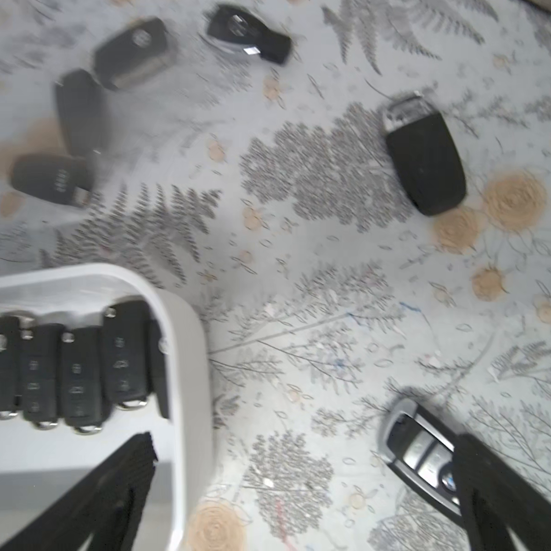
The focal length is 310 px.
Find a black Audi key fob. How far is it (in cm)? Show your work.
Pixel: (421, 146)
Opposite edges: (402, 99), (445, 210)
Apparent size = √((445 − 402)² + (210 − 99)²) = 119 px
True size ≈ 7.7 cm
Distance from the camera = focal length × true size ÷ apparent size = 310 × 7.7 ÷ 119 = 20.1 cm
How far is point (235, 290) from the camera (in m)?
0.225
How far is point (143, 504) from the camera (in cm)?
9.1
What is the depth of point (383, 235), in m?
0.216
